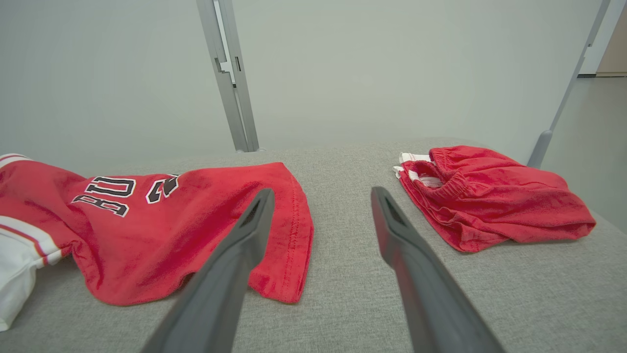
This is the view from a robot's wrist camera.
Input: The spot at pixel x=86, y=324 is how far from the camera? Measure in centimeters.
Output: It's 18.6 cm away.
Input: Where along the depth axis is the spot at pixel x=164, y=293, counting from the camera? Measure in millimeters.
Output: Close to 198 mm.
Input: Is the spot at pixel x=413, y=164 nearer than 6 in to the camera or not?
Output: nope
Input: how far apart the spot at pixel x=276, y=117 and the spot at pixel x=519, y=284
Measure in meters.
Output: Best guess: 0.648 m.
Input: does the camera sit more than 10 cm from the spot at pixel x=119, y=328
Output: yep
